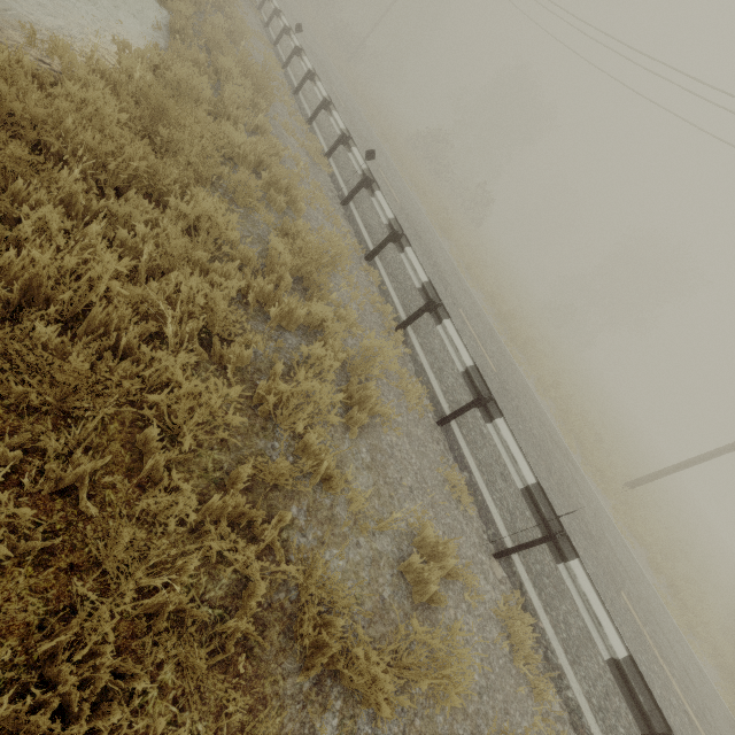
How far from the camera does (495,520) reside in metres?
5.36

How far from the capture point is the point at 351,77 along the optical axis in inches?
1120

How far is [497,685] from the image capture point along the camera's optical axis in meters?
3.74

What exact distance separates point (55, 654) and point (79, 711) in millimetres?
282

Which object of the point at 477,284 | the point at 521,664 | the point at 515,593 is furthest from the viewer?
the point at 477,284

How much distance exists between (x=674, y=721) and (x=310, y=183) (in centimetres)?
1152

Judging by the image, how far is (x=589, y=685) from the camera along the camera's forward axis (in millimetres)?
4637

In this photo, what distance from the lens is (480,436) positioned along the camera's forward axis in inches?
259

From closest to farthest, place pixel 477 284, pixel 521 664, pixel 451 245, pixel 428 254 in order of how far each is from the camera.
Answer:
1. pixel 521 664
2. pixel 428 254
3. pixel 477 284
4. pixel 451 245

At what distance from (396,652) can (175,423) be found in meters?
2.65

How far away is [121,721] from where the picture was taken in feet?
5.94

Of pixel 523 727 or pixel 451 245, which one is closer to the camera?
pixel 523 727

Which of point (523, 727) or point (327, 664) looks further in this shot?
point (523, 727)

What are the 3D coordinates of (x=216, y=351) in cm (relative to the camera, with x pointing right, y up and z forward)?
(-146, 15, 355)

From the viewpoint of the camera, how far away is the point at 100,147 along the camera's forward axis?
361 cm

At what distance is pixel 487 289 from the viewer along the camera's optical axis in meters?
18.1

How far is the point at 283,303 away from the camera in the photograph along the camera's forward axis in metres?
4.17

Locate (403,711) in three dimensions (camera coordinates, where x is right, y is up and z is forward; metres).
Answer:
(0.28, -2.67, 2.86)

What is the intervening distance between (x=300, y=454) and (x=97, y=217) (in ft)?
9.68

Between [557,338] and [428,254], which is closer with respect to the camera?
[428,254]

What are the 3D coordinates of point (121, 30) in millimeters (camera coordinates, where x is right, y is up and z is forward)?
(-4331, 5926, 6461)
